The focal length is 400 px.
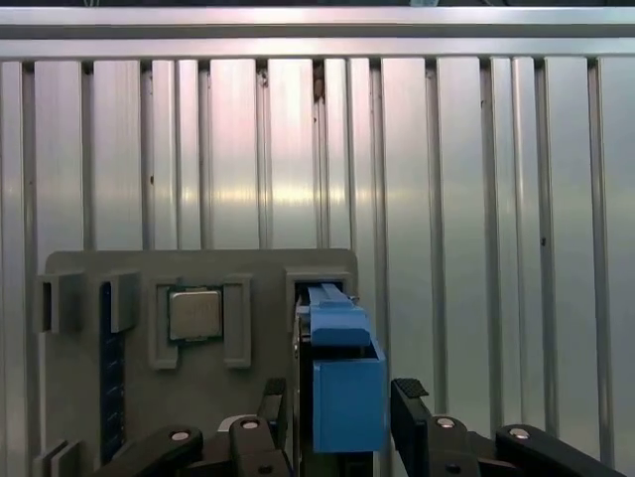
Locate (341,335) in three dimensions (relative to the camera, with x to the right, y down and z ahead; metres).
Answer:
(0.008, 0.027, 0.115)

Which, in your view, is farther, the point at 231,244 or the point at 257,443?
the point at 231,244

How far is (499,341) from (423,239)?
0.298ft

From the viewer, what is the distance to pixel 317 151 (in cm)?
27.8

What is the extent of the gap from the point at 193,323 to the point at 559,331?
25.5cm

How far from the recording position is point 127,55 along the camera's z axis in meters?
0.27

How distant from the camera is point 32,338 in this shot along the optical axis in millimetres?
265

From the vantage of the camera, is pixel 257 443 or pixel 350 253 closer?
pixel 257 443

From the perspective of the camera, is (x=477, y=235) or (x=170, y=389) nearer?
(x=170, y=389)

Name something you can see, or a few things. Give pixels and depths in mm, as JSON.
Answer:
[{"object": "processor chip", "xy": [194, 314], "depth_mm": 252}]

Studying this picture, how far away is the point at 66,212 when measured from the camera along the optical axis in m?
0.27

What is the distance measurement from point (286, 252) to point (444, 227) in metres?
0.11

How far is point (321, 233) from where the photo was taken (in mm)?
276

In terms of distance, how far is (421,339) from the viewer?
0.28 meters

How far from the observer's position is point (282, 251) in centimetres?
26.4

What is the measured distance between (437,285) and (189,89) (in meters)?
0.22

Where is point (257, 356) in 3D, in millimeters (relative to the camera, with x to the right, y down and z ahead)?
(-38, 75, 261)

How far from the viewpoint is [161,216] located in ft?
0.89
